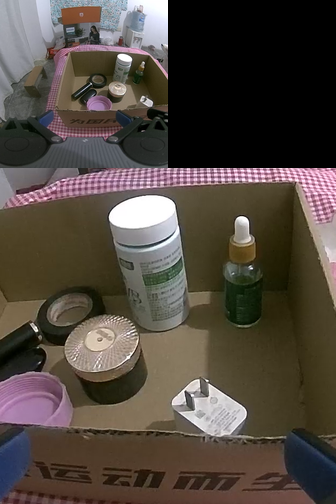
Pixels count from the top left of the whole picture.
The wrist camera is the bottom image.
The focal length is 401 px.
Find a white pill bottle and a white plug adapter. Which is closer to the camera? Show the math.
White pill bottle: at (151, 269), depth ≈ 31.2 cm
White plug adapter: at (210, 413), depth ≈ 24.1 cm
Comparison: 24.1 < 31.2
Answer: white plug adapter
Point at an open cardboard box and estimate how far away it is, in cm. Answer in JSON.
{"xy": [151, 483], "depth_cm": 23.2}
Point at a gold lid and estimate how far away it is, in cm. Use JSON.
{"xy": [105, 357], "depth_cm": 29.7}
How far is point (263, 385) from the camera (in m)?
0.308
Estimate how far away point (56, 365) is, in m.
0.355
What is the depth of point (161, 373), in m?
0.332
